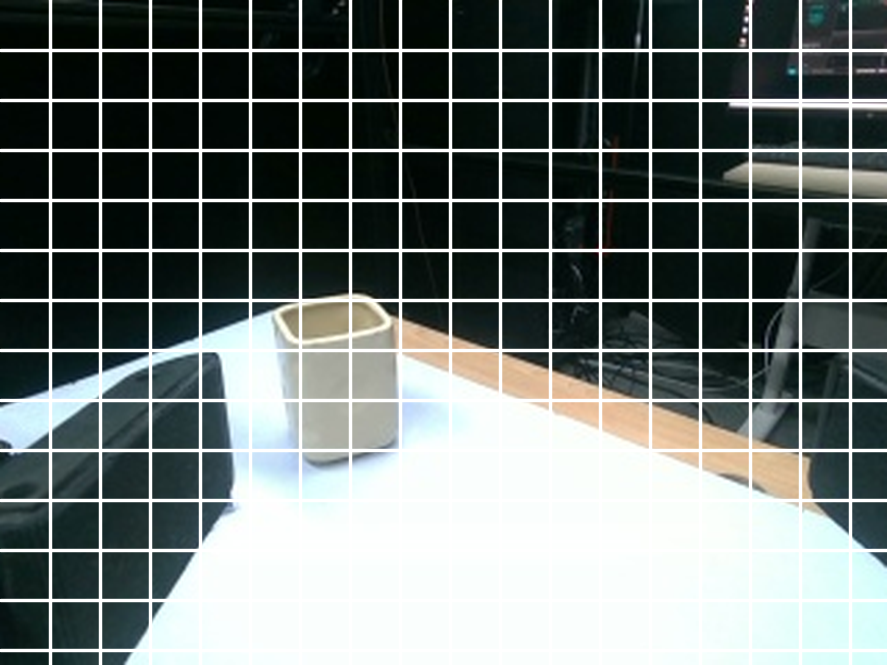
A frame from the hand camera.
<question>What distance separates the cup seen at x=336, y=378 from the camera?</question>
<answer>435 mm</answer>
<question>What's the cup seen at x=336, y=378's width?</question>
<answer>81 mm</answer>
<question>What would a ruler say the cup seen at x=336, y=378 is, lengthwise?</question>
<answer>131 mm</answer>
